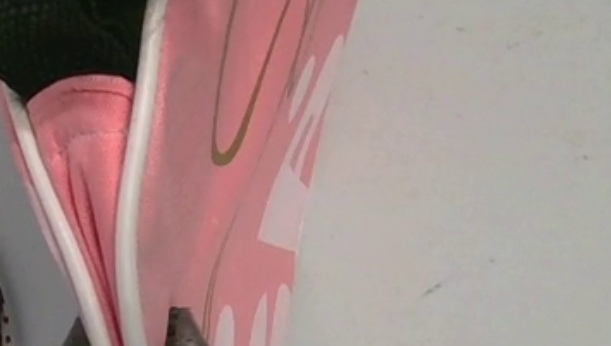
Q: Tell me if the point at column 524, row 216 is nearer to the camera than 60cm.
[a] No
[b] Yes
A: b
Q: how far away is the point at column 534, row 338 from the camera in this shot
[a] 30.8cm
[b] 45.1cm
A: a
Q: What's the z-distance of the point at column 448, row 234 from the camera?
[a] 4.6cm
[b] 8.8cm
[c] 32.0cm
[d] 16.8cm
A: c
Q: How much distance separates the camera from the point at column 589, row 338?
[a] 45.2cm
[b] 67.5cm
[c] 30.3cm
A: c
